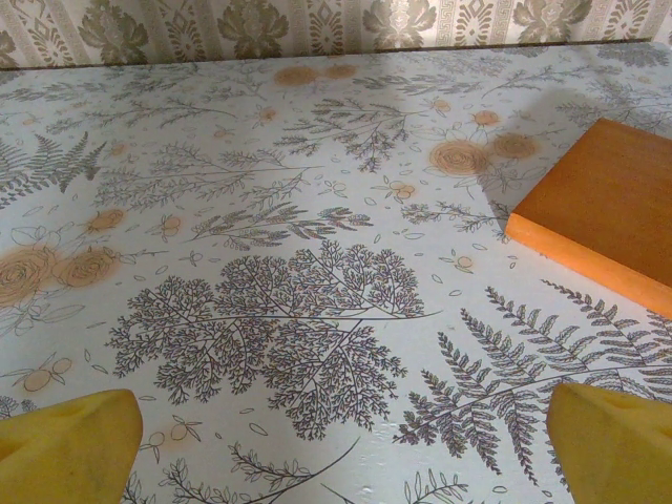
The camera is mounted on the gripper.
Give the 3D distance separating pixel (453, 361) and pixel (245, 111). 26.0cm
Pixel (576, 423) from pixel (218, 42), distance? 44.2cm
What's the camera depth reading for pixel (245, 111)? 33.8cm
